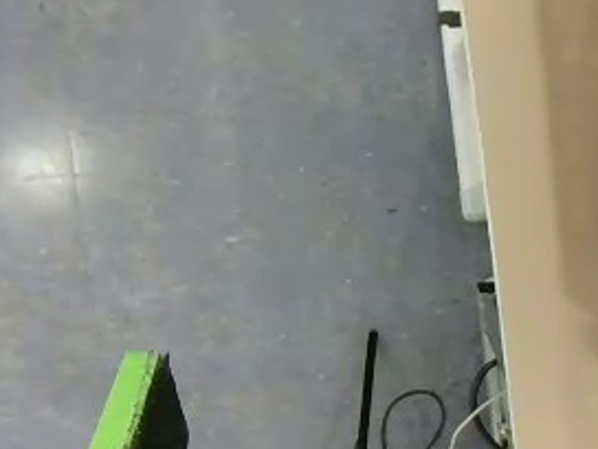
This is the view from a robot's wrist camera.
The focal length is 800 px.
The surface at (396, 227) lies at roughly 1.31 m from the camera.
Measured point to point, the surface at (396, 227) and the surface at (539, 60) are 0.91 m apart.
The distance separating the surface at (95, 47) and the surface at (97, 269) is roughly 0.38 m.
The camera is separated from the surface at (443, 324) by 1.33 m.
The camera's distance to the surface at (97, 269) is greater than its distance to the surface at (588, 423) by 0.94 m.
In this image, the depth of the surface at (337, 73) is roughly 1.28 m.
